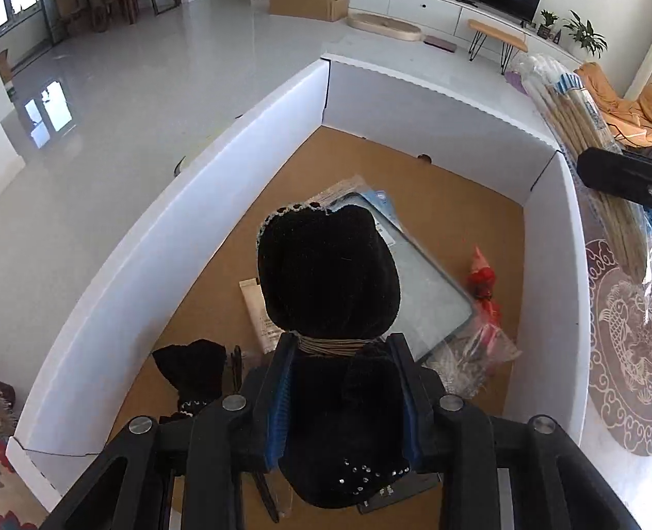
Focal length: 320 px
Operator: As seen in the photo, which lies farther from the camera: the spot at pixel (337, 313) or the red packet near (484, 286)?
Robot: the red packet near (484, 286)
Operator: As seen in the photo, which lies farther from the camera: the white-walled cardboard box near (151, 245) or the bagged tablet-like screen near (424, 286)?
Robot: the bagged tablet-like screen
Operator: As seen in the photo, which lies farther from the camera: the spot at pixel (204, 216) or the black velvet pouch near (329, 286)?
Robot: the spot at pixel (204, 216)
